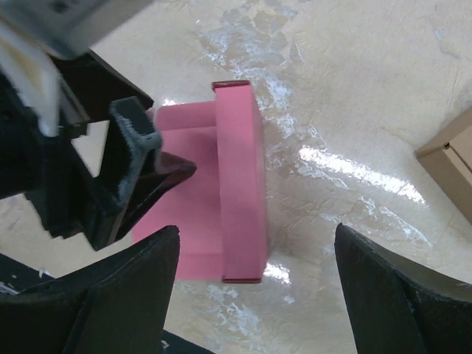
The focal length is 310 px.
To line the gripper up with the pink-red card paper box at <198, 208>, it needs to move 5.2 centimetres left.
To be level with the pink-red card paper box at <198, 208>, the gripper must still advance 8.7 centimetres.
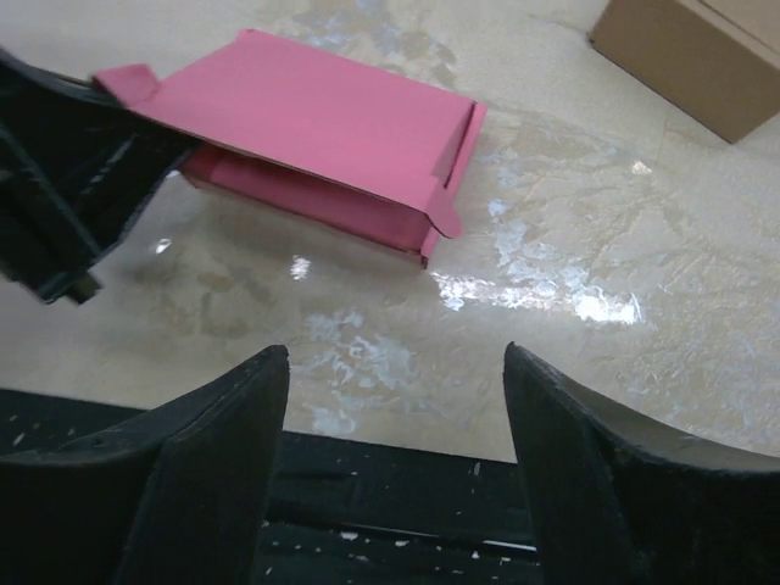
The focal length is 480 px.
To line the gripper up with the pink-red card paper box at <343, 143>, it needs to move 1.9 centimetres left.
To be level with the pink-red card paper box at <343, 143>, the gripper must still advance 7.2 centimetres.
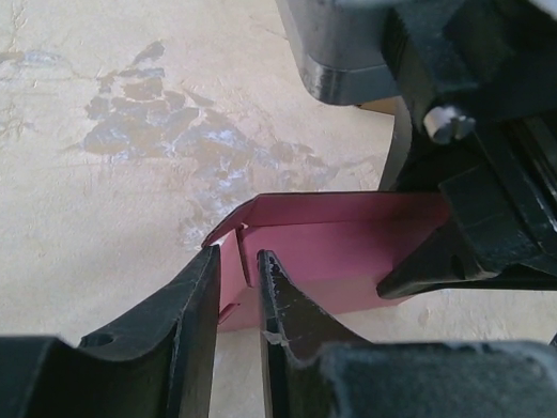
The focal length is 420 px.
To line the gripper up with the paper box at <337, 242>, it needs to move 3.9 centimetres right.
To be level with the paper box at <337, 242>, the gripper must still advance 1.8 centimetres.
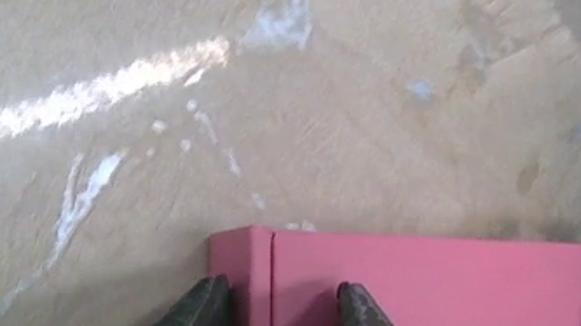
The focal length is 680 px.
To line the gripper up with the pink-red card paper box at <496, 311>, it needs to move 5.3 centimetres right.
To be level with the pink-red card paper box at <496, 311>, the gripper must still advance 1.1 centimetres.
